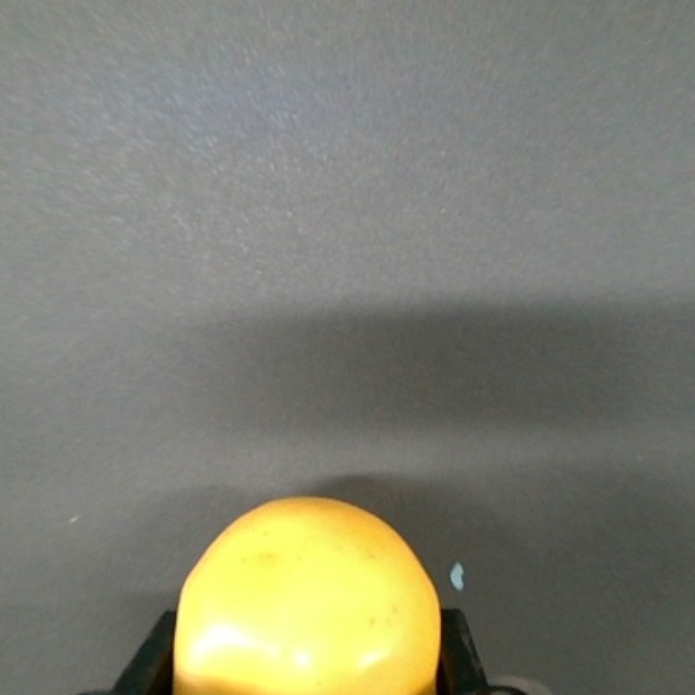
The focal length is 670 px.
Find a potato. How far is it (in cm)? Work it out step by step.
Position in the image: (305, 637)
Edges: (175, 662), (438, 662)
Size in the image = 438 - 175 = 263 px
Real size ≈ 5.0 cm
Depth = focal length * real size / size in the image = 670 * 5.0 / 263 = 12.7 cm
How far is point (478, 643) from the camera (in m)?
0.174
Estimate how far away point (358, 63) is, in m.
0.144
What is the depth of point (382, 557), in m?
0.133
